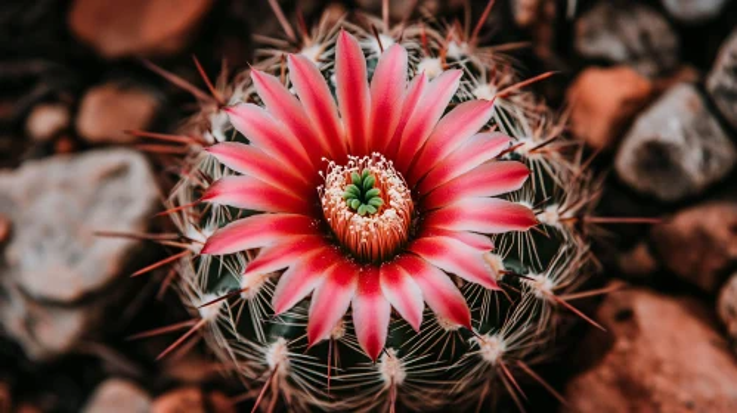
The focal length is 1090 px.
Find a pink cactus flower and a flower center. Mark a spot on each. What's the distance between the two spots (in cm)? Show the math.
Pink cactus flower: at (365, 192), depth ≈ 19.9 cm
Flower center: at (367, 207), depth ≈ 19.7 cm
Difference across the image ≈ 0.3 cm
Depth difference = 19.9 − 19.7 = 0.2 cm
Total distance = √(difference across the image² + depth difference²) = √(0.3² + 0.2²) = 0.4 cm
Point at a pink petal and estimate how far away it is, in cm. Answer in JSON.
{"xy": [352, 92], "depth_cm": 20.3}
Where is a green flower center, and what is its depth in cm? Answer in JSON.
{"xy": [364, 193], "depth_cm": 19.9}
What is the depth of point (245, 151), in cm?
19.7
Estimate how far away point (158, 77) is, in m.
0.303
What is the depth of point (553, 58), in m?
0.289
